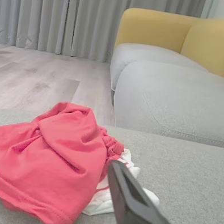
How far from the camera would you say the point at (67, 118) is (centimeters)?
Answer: 33.7cm
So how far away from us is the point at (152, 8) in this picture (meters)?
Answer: 3.696m
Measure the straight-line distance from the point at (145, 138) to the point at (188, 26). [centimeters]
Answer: 259.2cm
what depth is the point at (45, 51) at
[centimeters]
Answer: 372.0cm
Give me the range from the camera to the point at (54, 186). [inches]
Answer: 8.8in
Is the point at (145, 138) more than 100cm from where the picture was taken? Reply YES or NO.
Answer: NO
